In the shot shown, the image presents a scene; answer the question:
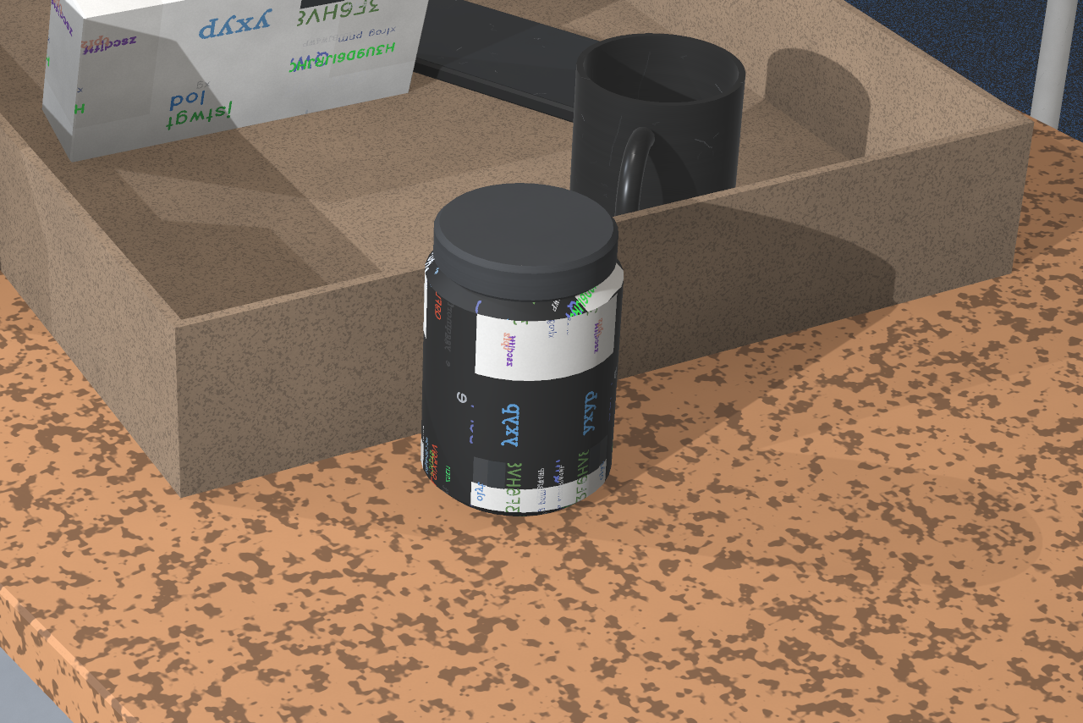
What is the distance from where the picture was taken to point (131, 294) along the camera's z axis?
1020 mm

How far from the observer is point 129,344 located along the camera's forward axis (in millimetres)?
1037

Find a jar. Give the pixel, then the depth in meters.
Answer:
[520,349], 0.978 meters

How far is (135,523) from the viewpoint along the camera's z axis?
1009mm

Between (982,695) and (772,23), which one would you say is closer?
(982,695)

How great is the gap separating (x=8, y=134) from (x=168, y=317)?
16.6cm

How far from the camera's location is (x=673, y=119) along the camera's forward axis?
1.143m

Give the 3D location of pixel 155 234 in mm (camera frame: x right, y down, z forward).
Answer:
(-171, -56, 1194)

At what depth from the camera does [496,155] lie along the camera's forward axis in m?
1.274

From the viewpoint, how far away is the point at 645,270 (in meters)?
1.090

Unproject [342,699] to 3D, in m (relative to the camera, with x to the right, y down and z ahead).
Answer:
(-0.068, 0.116, 0.925)

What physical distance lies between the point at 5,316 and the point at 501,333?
0.867 ft

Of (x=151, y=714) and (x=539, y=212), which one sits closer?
(x=151, y=714)

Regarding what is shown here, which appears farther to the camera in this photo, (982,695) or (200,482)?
(200,482)

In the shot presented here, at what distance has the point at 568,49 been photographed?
1.359m

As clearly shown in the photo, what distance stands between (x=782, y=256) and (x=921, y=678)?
0.780 feet

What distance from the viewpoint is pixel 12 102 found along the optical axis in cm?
130.1

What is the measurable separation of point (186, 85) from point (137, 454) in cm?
25.8
